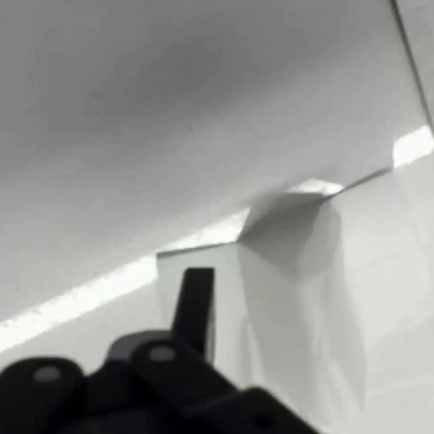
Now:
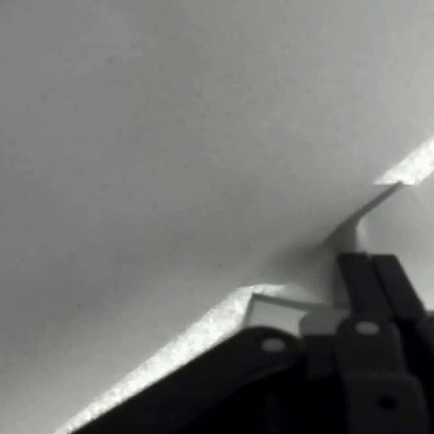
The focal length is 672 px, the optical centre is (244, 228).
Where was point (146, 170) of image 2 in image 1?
[104, 191]
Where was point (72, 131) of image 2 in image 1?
[49, 145]
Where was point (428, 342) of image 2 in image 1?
on the gripper
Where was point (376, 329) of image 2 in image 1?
on the gripper
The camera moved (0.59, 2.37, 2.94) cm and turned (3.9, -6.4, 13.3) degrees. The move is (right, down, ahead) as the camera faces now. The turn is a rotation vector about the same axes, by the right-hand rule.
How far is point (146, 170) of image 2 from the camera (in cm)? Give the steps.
Same point in image 1: (104, 191)
Lens distortion: small
With the camera's turn undone = (104, 191) rotated by (-3.9, 6.4, -13.3) degrees = (181, 261)
Disparity in y = 261 - 170 = 91 px
Pixels from centre = 261 - 228 = 33 px
Depth = (focal length * move down - pixels from centre * move ahead) / disparity = (672 * 2.37 - 33 * 2.94) / 91 = (1592.64 - 97.02) / 91 = 1495.62 / 91 = 16.4 cm
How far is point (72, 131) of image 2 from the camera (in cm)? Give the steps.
Same point in image 1: (49, 145)
Lens distortion: small
With the camera's turn undone = (49, 145) rotated by (-3.9, 6.4, -13.3) degrees = (120, 229)
Disparity in y = 229 - 131 = 98 px
Pixels from centre = 229 - 228 = 1 px
Depth = (focal length * move down - pixels from centre * move ahead) / disparity = (672 * 2.37 - 1 * 2.94) / 98 = (1592.64 - 2.94) / 98 = 1589.7 / 98 = 16.2 cm
